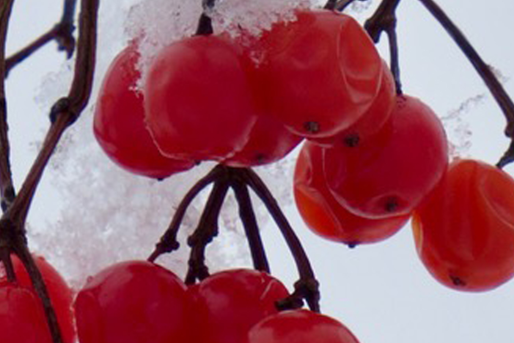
How much length does the berry stem seen at x=293, y=244 have, in centimetres?
1.1

How far back from the lens is the berry stem seen at x=293, y=244, in centimetres?
14.3

